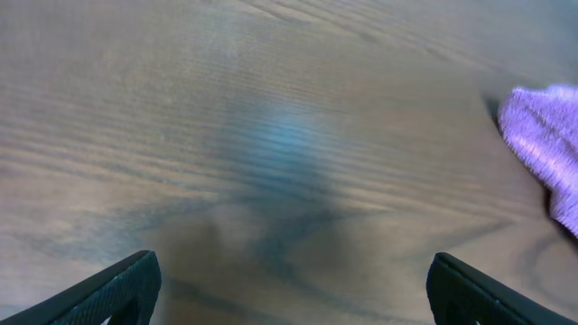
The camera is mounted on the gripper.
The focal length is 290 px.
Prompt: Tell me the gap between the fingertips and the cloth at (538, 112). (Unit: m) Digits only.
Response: 0.310

